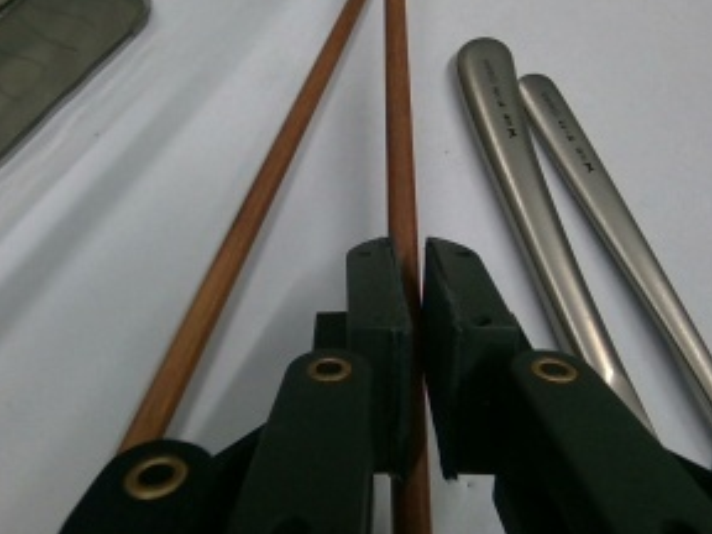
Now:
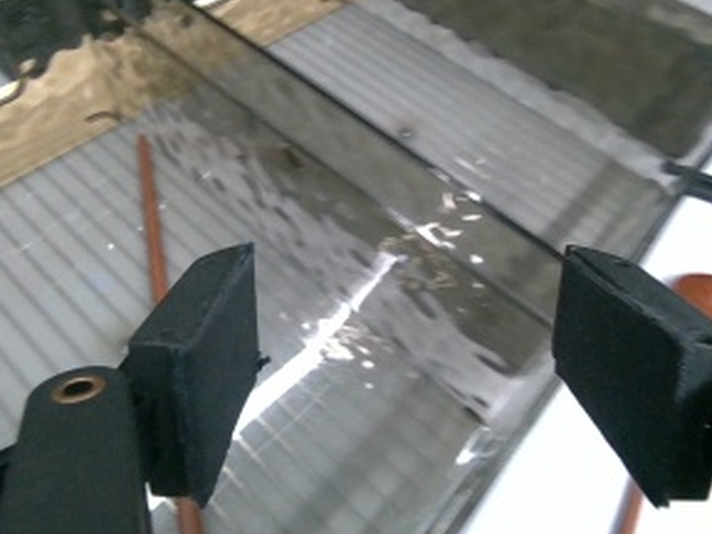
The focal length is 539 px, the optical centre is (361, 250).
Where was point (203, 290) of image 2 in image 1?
on the gripper
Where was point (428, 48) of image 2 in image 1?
out of view
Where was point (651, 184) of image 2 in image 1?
out of view
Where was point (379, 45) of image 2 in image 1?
out of view
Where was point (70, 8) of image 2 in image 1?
out of view
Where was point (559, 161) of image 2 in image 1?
out of view
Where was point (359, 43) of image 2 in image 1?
out of view
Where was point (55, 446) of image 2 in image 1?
on the gripper
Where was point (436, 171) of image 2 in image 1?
out of view
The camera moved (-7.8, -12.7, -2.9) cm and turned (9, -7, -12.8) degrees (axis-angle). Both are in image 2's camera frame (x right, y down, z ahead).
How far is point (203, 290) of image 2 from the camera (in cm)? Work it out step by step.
In image 1: it moves with the camera, so can't triangulate
Depth ~ 8.3 cm
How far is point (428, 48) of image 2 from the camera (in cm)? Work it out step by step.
In image 1: out of view, so can't triangulate
Depth ~ 34.8 cm
